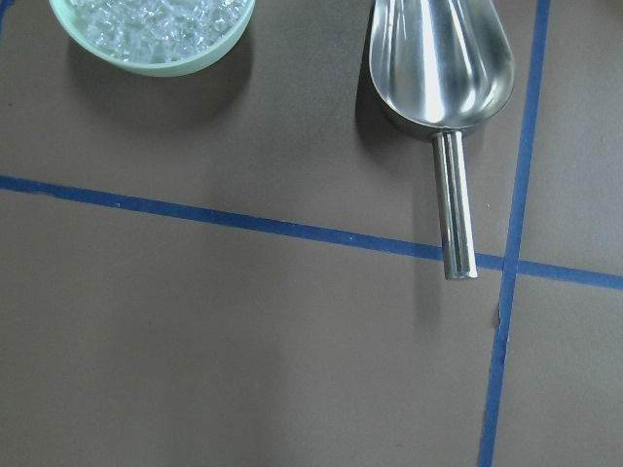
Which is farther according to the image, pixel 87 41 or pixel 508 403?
pixel 508 403

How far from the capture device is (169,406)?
31.3cm

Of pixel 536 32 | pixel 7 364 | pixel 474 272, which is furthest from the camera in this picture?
pixel 536 32

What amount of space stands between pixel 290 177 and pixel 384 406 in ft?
0.579

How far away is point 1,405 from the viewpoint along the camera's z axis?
310mm

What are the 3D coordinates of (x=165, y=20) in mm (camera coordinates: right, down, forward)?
(-97, -140, 298)

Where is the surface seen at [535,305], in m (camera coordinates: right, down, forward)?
(0.162, 0.053, 0.327)

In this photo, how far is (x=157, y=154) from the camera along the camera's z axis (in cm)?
32.7

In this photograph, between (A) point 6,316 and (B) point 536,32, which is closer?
(A) point 6,316

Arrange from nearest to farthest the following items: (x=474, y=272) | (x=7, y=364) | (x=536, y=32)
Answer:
(x=474, y=272) → (x=7, y=364) → (x=536, y=32)

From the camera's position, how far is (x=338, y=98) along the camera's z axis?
0.334 m

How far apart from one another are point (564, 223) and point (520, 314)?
0.076m

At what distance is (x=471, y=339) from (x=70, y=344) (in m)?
0.284

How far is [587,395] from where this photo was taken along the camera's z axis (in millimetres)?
323

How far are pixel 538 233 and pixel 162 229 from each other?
27.4 centimetres

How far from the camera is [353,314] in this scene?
32.2cm

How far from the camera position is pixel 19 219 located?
32.0 cm

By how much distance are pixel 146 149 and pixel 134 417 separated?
0.623 ft

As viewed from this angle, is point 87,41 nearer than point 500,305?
Yes

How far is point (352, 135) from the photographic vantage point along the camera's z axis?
0.332m

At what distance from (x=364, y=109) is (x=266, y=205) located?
0.102 metres

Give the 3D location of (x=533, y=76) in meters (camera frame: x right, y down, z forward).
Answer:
(0.168, -0.118, 0.341)

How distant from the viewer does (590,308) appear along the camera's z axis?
12.91 inches
